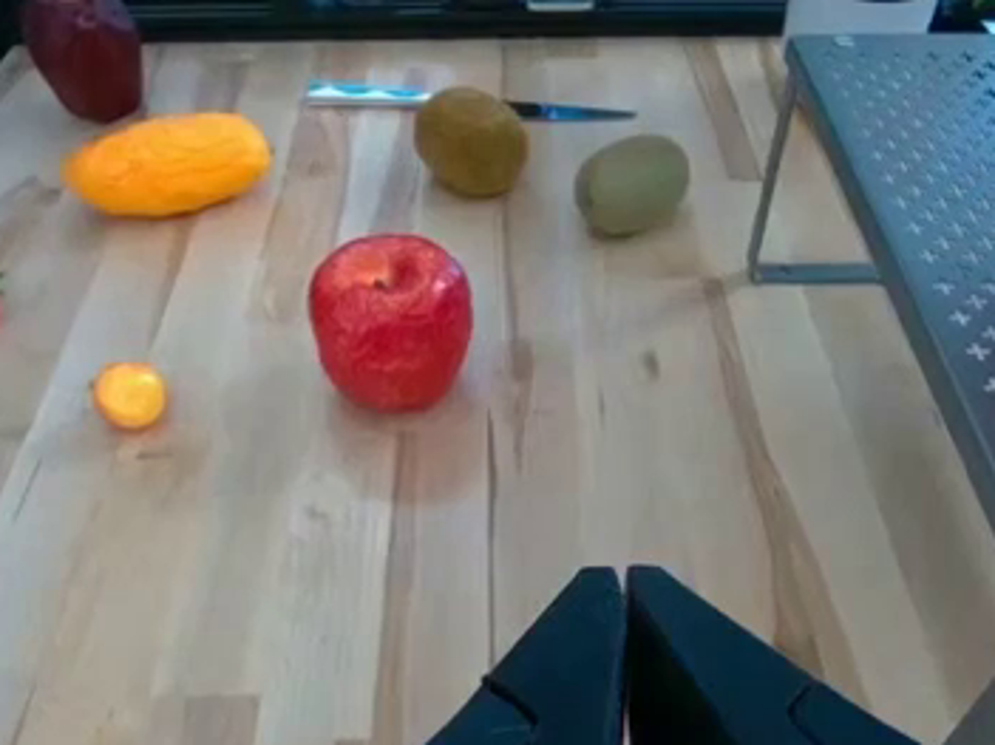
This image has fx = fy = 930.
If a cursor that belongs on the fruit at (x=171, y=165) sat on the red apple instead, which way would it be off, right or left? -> right
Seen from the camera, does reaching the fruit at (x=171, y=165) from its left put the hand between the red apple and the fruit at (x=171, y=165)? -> no
